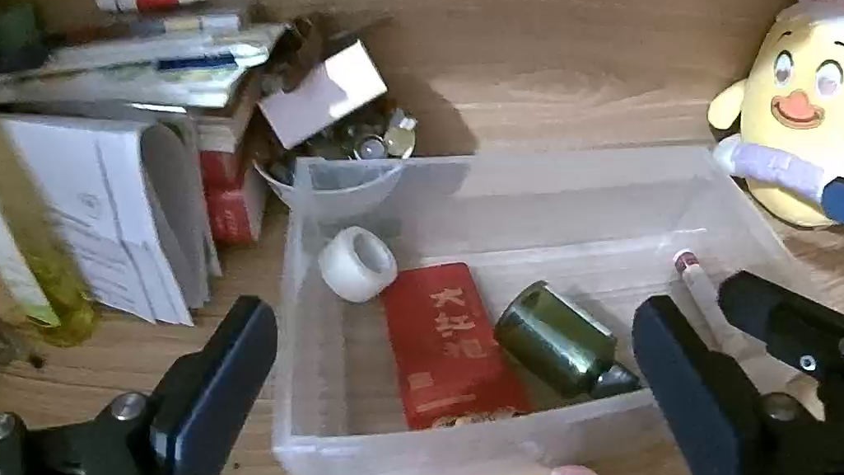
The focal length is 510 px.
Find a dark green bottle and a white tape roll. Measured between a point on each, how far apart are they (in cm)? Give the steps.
Dark green bottle: at (559, 347), depth ≈ 22.6 cm
White tape roll: at (357, 262), depth ≈ 26.0 cm
Offset across the image ≈ 10.7 cm
Depth offset = 26.0 − 22.6 = 3.4 cm
Distance = √(offset across the image² + depth offset²) = √(10.7² + 3.4²) = 11.2 cm
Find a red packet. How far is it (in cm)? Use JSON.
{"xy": [448, 351], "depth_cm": 24.6}
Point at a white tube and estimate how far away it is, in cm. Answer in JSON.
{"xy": [699, 293], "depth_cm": 28.8}
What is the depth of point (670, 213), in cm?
33.6
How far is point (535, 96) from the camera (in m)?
0.398
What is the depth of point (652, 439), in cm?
21.4
